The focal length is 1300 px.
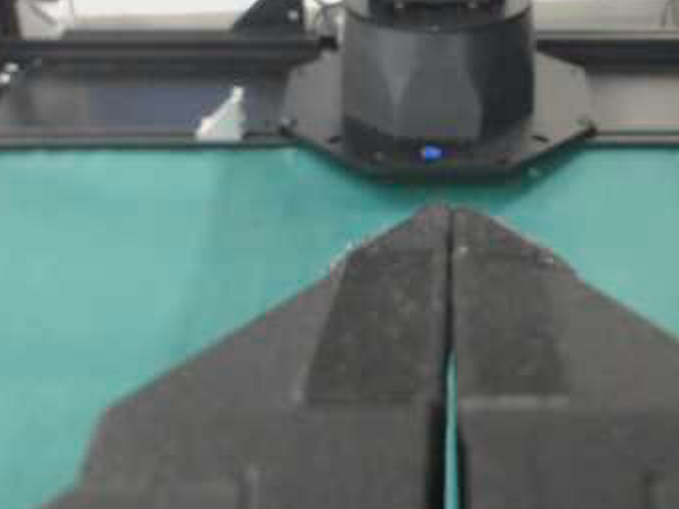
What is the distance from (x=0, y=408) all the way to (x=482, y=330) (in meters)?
0.525

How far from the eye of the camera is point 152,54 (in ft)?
3.077

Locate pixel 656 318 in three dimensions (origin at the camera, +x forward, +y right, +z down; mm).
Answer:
(648, 160, 33)

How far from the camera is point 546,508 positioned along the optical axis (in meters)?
0.084

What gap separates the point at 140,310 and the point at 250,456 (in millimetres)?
592

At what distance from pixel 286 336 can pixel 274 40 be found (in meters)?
0.838

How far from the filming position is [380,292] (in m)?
0.121

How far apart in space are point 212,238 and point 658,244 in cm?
24.6

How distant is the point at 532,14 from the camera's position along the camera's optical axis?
0.787 m

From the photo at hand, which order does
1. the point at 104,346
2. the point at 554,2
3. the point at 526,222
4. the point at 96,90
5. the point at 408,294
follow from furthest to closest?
the point at 554,2 > the point at 96,90 > the point at 526,222 > the point at 104,346 > the point at 408,294

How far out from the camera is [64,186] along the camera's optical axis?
785 millimetres

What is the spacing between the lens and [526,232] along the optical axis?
0.722m

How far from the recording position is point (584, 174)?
77.5cm

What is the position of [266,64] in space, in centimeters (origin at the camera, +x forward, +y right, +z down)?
(92.9, -5.2, -13.5)

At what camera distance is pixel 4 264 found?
2.348ft

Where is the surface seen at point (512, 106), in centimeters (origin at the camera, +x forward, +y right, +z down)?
(78.6, 10.5, -9.0)

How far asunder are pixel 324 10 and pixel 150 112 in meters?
0.186

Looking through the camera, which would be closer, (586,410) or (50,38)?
(586,410)

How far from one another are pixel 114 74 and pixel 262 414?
856 millimetres

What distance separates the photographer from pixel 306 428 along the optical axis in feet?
0.305

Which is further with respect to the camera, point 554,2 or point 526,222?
point 554,2

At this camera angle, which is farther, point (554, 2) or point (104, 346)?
point (554, 2)

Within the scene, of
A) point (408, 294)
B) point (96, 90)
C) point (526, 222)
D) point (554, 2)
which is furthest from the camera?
point (554, 2)
